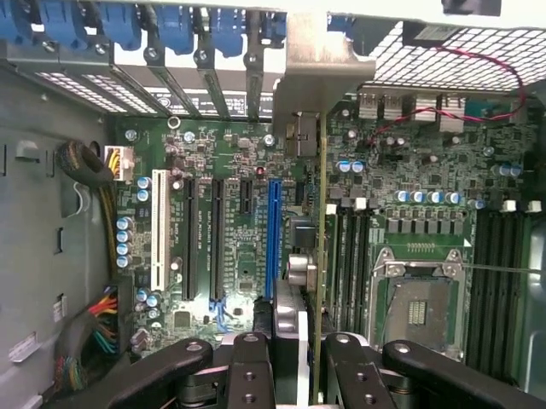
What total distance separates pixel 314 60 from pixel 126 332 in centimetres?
22.7

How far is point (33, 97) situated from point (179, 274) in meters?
0.14

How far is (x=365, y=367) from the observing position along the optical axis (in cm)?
8.8

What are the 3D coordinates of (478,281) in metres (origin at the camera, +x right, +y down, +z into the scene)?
(0.161, 0.057, 0.261)

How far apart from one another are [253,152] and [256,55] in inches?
4.43

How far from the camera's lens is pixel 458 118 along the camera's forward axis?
0.23 m

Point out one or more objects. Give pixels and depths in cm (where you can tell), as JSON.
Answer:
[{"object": "gpu", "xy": [322, 239]}, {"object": "motherboard", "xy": [229, 256], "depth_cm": 25.2}]

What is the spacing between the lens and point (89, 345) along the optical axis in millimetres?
202

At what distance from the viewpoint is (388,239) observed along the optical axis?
25.8cm

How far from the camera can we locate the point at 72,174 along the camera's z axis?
0.593ft

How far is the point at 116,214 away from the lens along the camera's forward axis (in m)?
0.24

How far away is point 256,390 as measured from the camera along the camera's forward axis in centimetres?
7.7

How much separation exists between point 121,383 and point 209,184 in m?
0.18

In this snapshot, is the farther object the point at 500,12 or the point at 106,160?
the point at 106,160

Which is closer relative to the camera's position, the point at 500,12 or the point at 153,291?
the point at 500,12

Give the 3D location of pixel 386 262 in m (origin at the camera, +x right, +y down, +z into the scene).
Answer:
(0.087, 0.041, 0.255)

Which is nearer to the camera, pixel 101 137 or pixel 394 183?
pixel 101 137

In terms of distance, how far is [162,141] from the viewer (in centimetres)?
24.4
